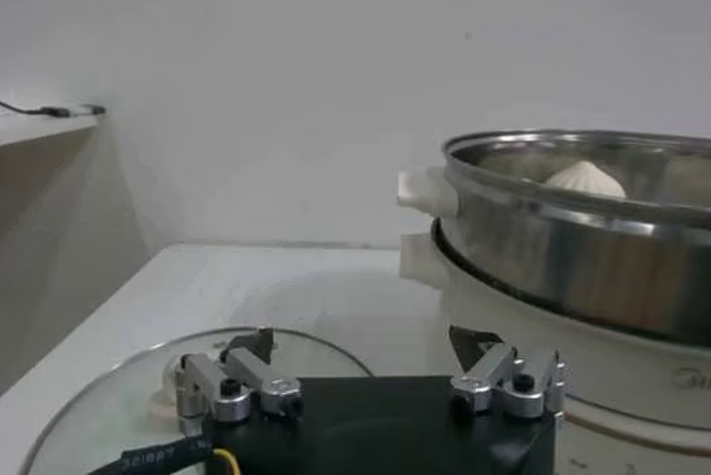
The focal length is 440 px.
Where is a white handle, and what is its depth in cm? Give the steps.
Location: (426, 191)
Edge pixels: (398, 192), (456, 192)
Apparent span = 456 - 398 = 58 px
Physical span ≈ 4.2 cm
Depth = focal length × physical span / apparent span = 440 × 4.2 / 58 = 31.9 cm
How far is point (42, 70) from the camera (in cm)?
66.6
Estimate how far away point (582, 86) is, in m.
0.62
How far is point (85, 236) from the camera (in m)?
0.75
